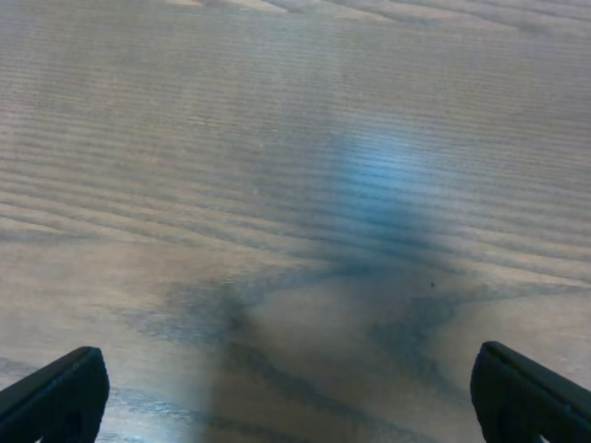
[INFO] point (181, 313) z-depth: 187 mm.
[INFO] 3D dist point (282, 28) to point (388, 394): 231 mm.
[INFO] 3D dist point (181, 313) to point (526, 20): 292 mm.
